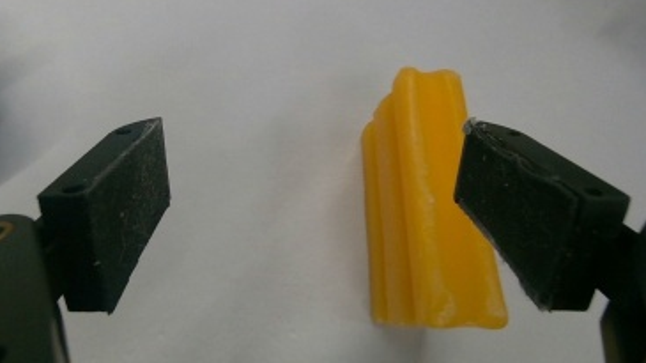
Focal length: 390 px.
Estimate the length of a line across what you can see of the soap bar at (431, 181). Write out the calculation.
Real size ≈ 10.2 cm
Endpoints: (425, 74), (440, 327)
Size in the image = √((440 − 425)² + (327 − 74)²) = 253 px
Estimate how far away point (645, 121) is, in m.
0.25
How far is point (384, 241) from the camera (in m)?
0.18
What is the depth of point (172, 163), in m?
0.22
